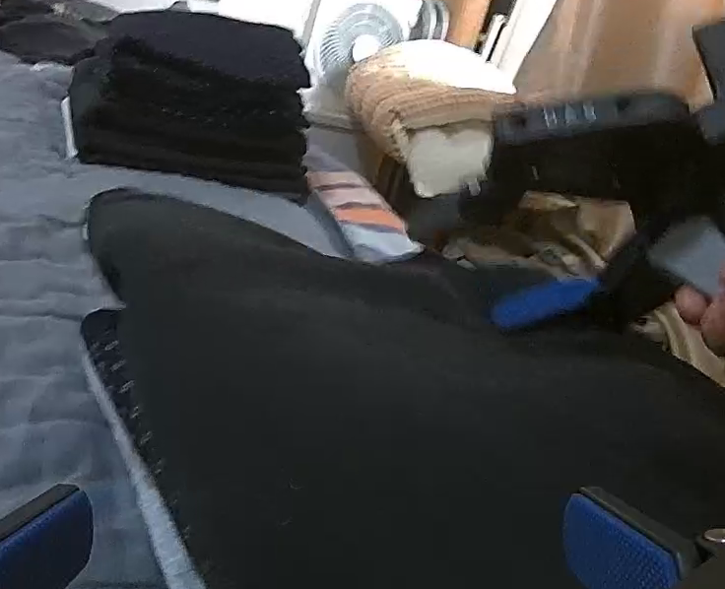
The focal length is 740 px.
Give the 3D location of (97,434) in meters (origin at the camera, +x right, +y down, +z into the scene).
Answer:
(-0.128, 0.068, 0.337)

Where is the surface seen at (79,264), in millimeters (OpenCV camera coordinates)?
(-200, -22, 495)

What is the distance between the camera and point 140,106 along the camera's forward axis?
0.724 meters

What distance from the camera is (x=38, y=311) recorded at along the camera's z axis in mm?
423

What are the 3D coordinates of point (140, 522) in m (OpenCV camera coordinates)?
(-0.094, 0.097, 0.293)

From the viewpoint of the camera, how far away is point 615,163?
0.939ft

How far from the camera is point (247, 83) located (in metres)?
0.744

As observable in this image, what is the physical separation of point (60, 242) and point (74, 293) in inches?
3.13

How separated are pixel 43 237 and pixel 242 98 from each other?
30.8 centimetres

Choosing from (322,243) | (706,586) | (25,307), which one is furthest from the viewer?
(322,243)

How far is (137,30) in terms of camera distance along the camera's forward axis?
2.410ft

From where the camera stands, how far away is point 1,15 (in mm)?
1232

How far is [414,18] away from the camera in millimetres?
1740

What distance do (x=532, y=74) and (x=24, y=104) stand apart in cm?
93.8

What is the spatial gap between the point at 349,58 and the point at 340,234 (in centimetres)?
101.3

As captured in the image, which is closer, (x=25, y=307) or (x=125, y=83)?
(x=25, y=307)

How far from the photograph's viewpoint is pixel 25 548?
0.319 ft

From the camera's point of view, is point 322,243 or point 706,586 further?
point 322,243

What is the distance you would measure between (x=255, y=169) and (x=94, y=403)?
474 mm

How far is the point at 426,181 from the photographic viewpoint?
1.298 meters

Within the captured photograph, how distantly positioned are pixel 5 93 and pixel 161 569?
83.0cm

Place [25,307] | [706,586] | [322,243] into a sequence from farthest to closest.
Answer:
[322,243] → [25,307] → [706,586]

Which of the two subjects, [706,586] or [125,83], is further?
[125,83]
